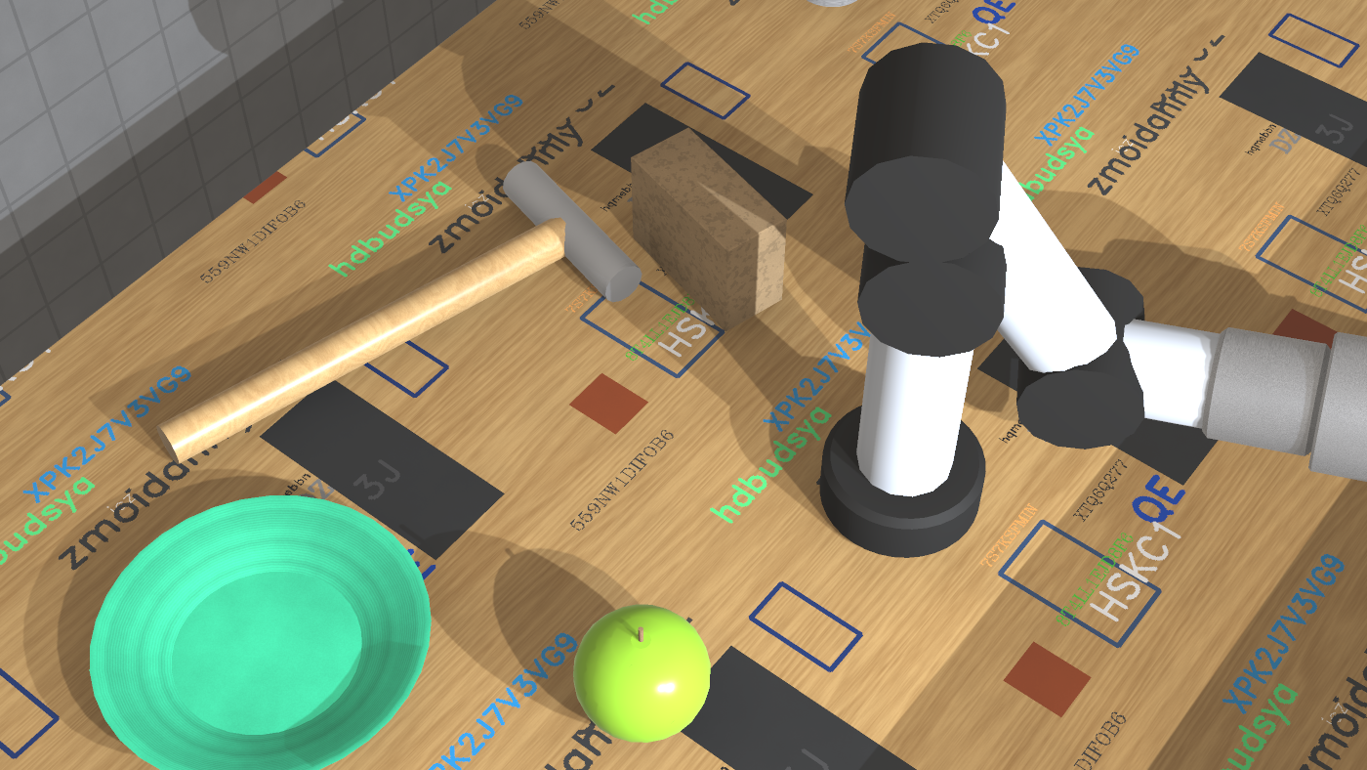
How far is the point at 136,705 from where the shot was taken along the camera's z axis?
978 mm

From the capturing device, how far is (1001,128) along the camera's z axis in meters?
0.869

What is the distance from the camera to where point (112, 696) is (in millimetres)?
976

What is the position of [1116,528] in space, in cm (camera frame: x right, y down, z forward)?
(23.7, 7.8, 106.4)

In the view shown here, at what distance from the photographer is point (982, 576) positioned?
1.044 meters

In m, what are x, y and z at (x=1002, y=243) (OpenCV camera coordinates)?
(0.148, -0.066, 0.904)

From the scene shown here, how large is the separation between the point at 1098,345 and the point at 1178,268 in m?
0.201

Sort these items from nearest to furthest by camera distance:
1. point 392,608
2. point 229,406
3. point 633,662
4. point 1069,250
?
point 633,662 < point 392,608 < point 229,406 < point 1069,250

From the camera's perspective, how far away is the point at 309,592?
103.2cm

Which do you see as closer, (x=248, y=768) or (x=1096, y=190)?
(x=248, y=768)

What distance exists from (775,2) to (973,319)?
500 millimetres

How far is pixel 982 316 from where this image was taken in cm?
89.8

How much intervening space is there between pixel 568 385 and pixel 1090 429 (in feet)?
0.977

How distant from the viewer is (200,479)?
108.4cm

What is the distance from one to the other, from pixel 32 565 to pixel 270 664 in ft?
0.499

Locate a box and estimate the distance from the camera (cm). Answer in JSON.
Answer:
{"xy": [708, 228], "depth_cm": 110.7}

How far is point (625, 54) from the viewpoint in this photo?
1.305 metres

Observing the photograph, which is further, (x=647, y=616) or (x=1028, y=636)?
(x=1028, y=636)
